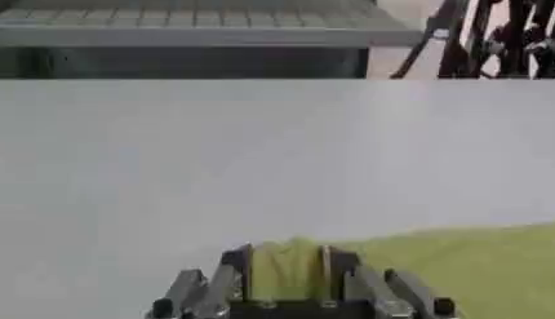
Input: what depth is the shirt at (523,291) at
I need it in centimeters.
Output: The shirt at (523,291) sits about 22 centimeters away.
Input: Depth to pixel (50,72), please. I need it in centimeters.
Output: Somewhere near 115 centimeters.
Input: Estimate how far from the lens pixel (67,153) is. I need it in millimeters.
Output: Looks like 306 millimeters.
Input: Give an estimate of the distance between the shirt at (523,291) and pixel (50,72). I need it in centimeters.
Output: Estimated: 123 centimeters.
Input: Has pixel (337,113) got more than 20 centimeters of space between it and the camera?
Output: Yes
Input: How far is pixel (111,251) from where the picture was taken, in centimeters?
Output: Its depth is about 23 centimeters.
